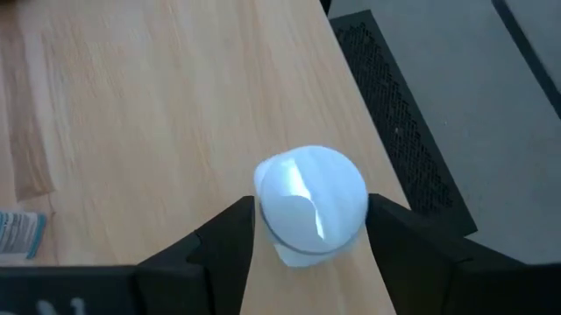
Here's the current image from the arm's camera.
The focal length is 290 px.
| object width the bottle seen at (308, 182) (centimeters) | 3.8 |
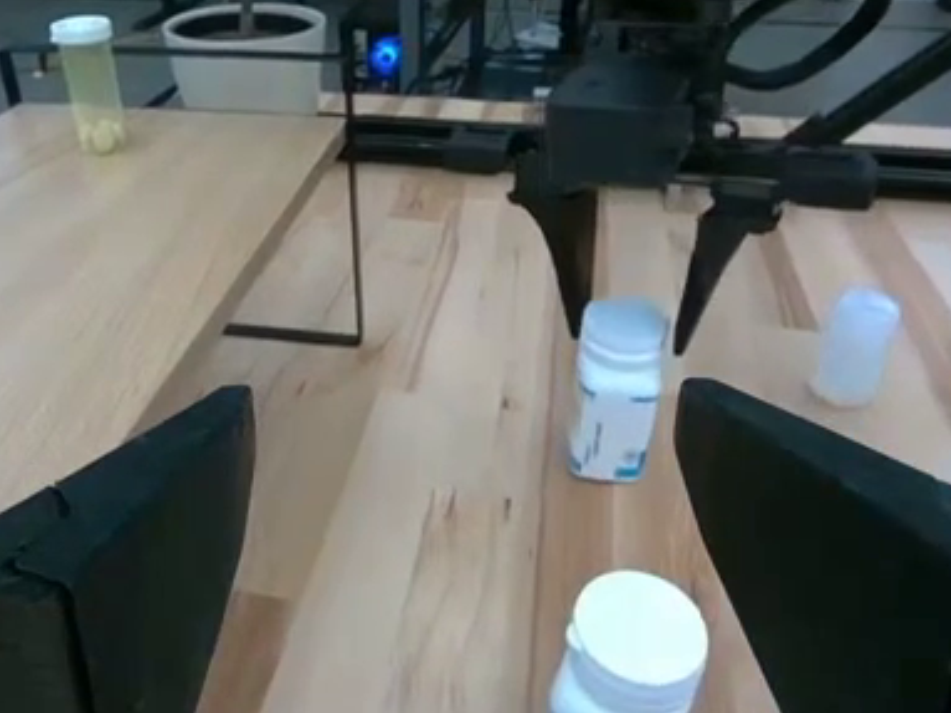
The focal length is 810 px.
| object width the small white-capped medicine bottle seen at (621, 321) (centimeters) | 4.0 |
